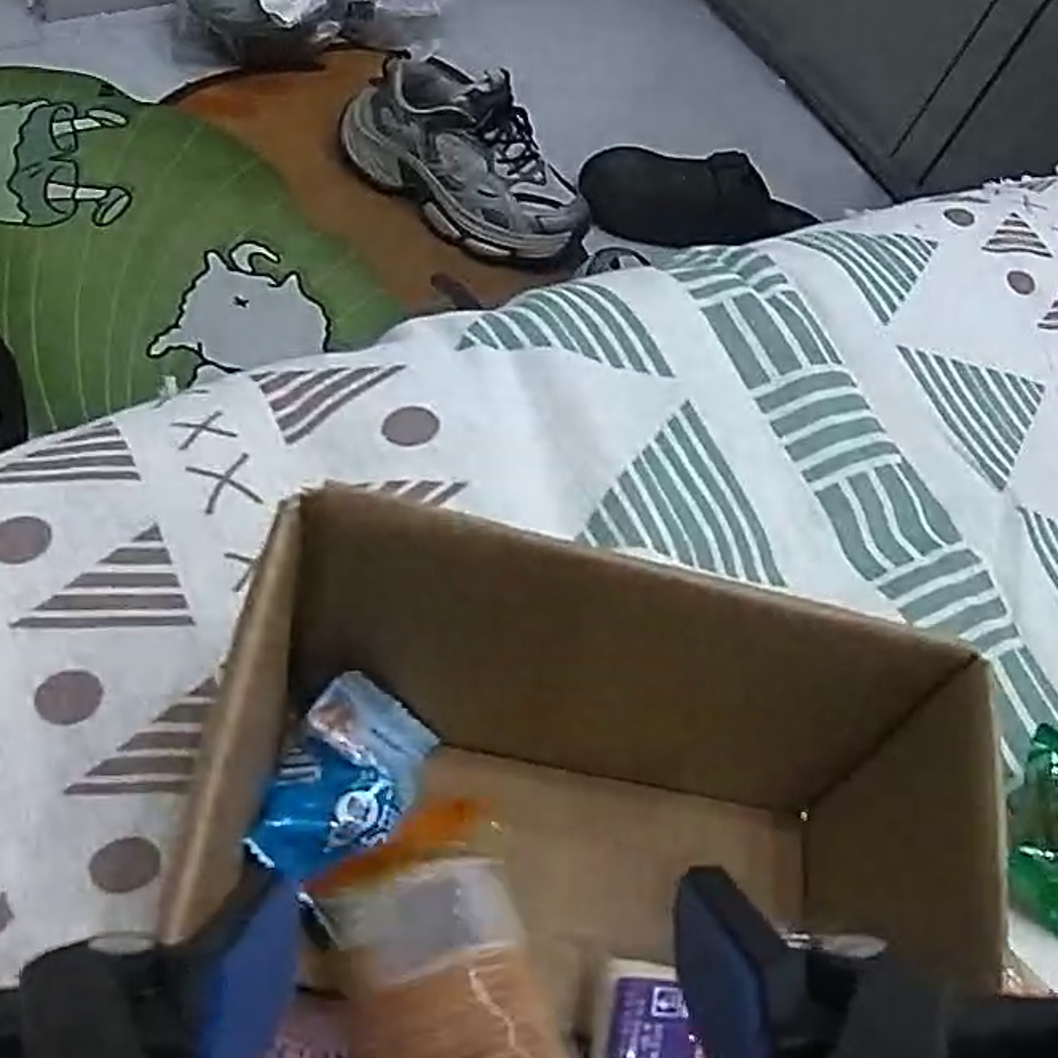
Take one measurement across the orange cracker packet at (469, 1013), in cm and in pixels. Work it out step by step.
Physical span ≈ 4.3 cm
Edge pixels: (347, 1049), (553, 990)
Span in pixels = sqrt((553 - 347)^2 + (1049 - 990)^2) = 214 px
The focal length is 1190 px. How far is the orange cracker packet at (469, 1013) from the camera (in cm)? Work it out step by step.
Depth = focal length * physical span / span in pixels = 1190 * 4.3 / 214 = 23.9 cm
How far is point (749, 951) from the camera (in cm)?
10.6
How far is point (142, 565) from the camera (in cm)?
31.3
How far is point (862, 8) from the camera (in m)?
1.34
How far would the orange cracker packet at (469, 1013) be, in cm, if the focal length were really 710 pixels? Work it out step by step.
Depth = focal length * physical span / span in pixels = 710 * 4.3 / 214 = 14.3 cm
